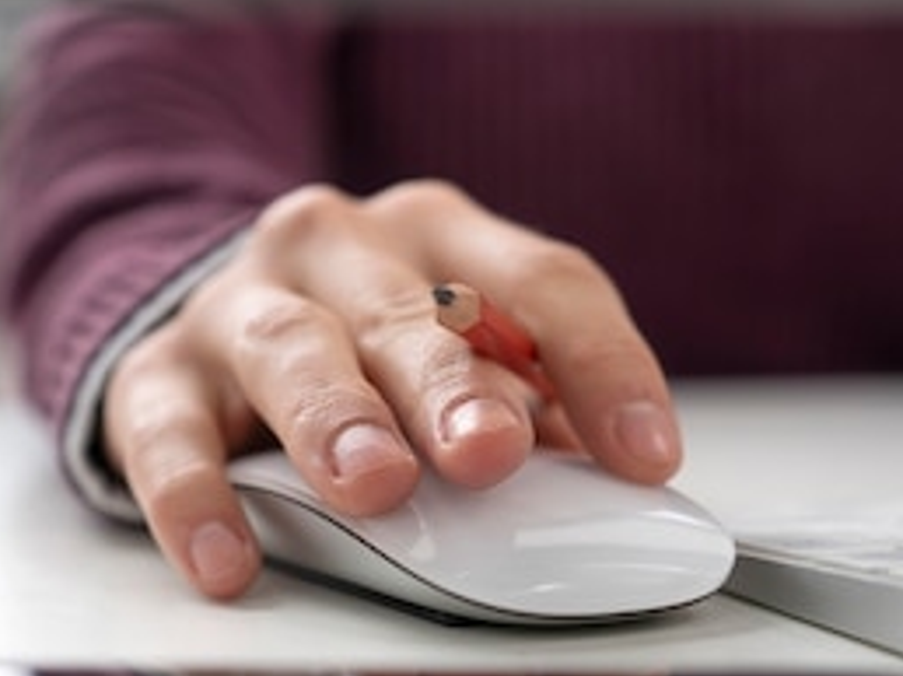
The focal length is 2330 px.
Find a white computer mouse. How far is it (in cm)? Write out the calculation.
Location: (498, 544)
Edges: (253, 527), (729, 558)
Apparent size = √((729 − 253)² + (558 − 527)²) = 477 px
Real size ≈ 9.0 cm
Distance = focal length × real size / apparent size = 2330 × 9.0 / 477 = 44.0 cm
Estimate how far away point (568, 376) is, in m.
0.477
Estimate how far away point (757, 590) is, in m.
0.465
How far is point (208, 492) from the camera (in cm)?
47.8
